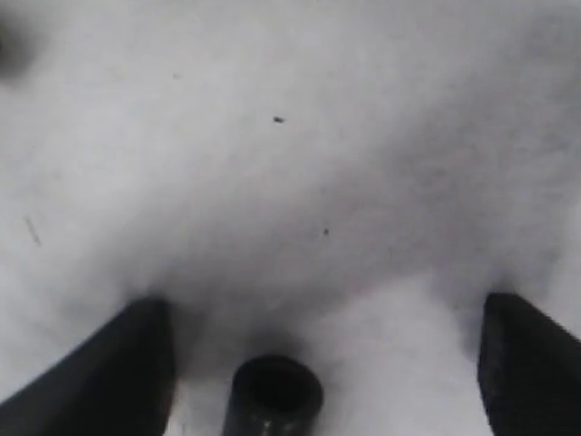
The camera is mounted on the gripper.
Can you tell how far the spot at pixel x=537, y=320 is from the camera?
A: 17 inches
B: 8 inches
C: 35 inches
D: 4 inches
D
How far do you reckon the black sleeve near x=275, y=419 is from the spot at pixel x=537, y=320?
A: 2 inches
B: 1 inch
A
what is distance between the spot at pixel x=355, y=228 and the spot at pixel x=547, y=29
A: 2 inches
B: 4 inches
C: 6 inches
A
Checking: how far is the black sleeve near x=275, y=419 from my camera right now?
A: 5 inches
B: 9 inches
A
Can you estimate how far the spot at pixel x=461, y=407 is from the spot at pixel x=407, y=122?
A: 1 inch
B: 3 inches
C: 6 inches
B
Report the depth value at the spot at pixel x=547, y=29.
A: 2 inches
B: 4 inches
B
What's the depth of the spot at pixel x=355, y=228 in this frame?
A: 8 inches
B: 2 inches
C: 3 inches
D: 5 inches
D
